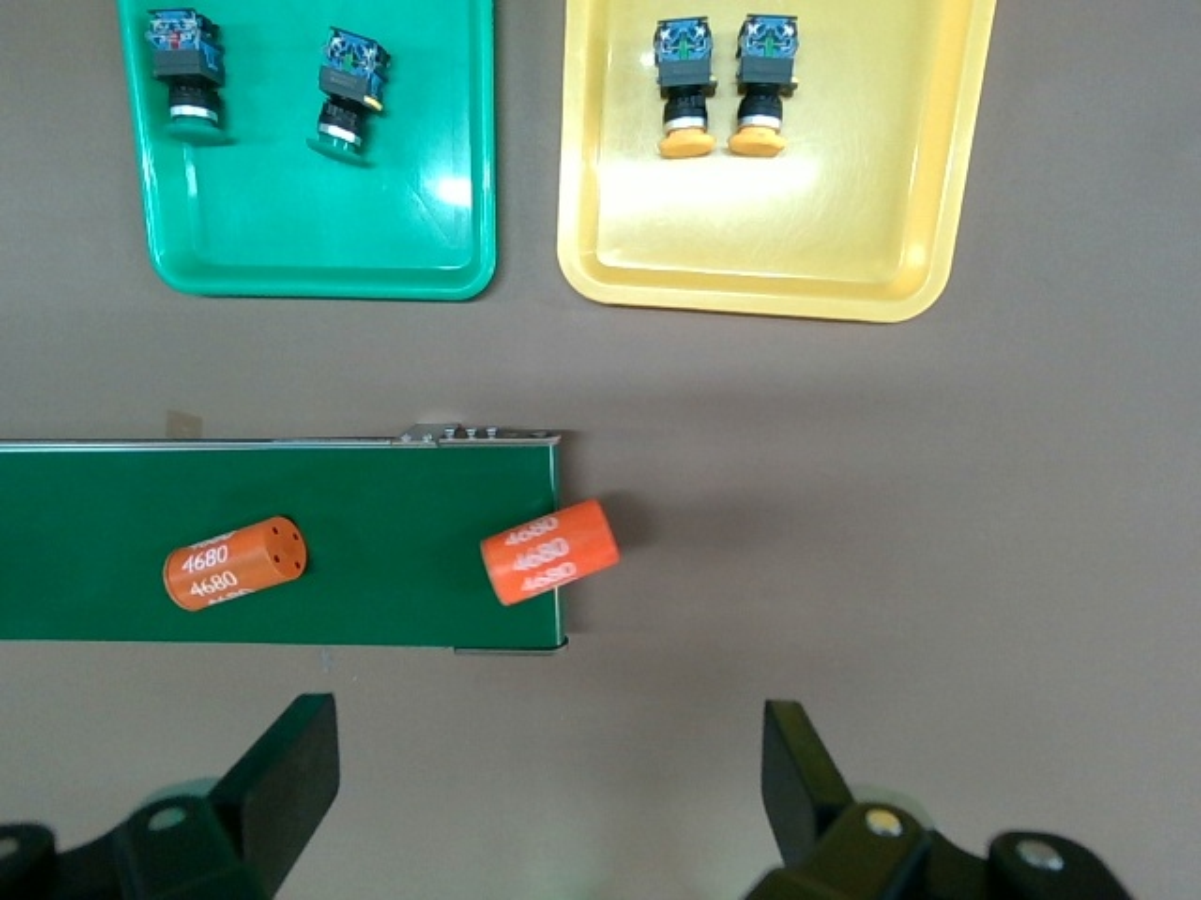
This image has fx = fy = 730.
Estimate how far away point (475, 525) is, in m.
0.506
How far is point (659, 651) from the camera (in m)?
0.592
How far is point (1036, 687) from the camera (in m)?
0.578
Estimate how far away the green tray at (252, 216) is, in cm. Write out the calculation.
Physical size: about 25.1 cm
Edge pixels: (137, 150), (492, 150)
Apparent size = 492 - 137 = 355 px
Distance = focal length * physical size / apparent size = 730 * 25.1 / 355 = 51.6 cm
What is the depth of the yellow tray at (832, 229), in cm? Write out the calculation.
Physical size: about 27.0 cm
Edge pixels: (561, 147), (966, 162)
Apparent size = sqrt((966 - 561)^2 + (162 - 147)^2) = 405 px
Distance = focal length * physical size / apparent size = 730 * 27.0 / 405 = 48.7 cm
